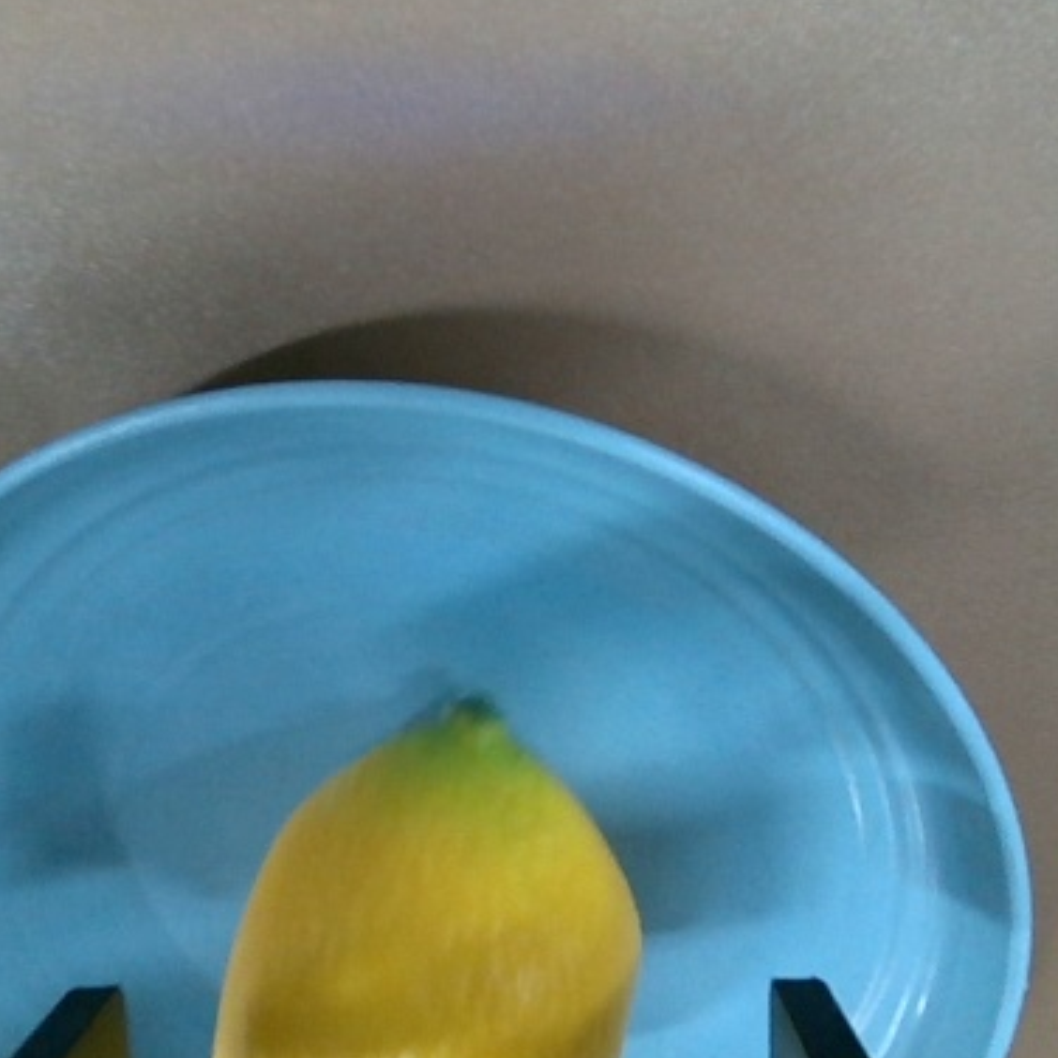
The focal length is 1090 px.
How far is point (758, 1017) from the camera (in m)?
0.207
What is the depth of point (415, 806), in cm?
17.5
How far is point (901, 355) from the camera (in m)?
0.164
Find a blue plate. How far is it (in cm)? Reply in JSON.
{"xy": [97, 682], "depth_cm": 19.0}
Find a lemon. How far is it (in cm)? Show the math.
Position in the image: (440, 941)
Edge pixels: (232, 956), (622, 1028)
Size in the image = sqrt((622 - 232)**2 + (1028 - 956)**2) = 397 px
Actual size ~ 6.2 cm
Depth = focal length * actual size / size in the image = 1090 * 6.2 / 397 = 17.0 cm
